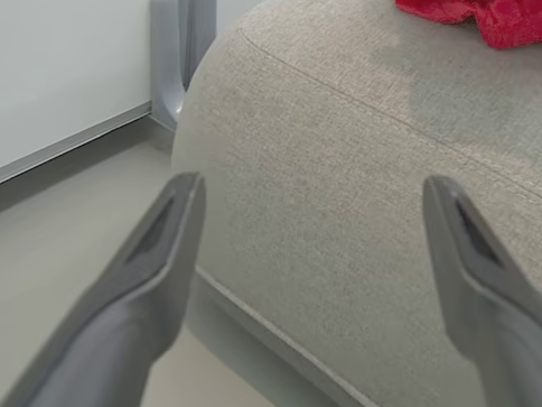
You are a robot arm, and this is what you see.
> How much further away from here is the point at x=269, y=8 than the point at x=327, y=224? A rough figure will do.
6 centimetres.
> Kindly provide the distance between the point at x=329, y=160 and the point at x=54, y=367. A rough figure will do.
30 centimetres.
> Tell me which of the point at x=329, y=160 and the point at x=54, y=367 sits nearer to the lens.
The point at x=54, y=367.
> What's farther from the viewpoint: the point at x=536, y=2 or the point at x=114, y=22?
The point at x=114, y=22.
> Determine whether the point at x=516, y=40 is positioned at a distance of less than 19 centimetres from the camera. (Y/N)
N.
